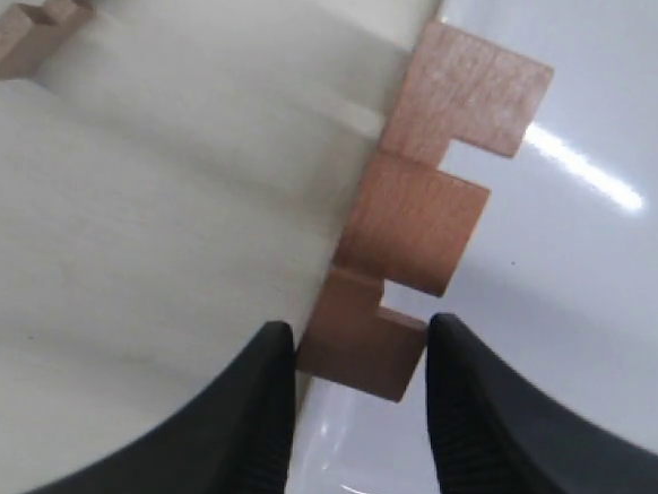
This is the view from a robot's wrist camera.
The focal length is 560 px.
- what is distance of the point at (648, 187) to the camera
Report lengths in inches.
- Around 6.6 in
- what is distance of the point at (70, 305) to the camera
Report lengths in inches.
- Around 6.5 in
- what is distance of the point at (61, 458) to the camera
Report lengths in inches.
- Around 7.0 in
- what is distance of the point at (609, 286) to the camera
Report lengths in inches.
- Around 7.0 in
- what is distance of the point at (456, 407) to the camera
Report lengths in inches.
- Around 3.1 in
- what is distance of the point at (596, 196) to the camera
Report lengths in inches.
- Around 6.6 in
